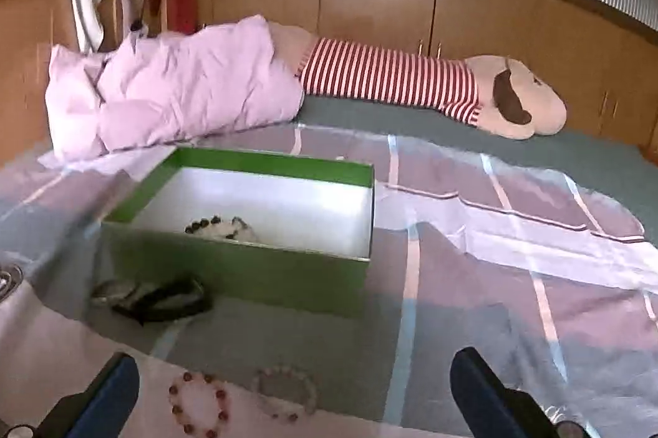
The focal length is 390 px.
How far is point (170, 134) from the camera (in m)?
0.682
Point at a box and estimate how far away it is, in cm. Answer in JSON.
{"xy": [308, 209], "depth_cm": 52.3}
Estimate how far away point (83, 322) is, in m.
0.339
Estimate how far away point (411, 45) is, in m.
1.126
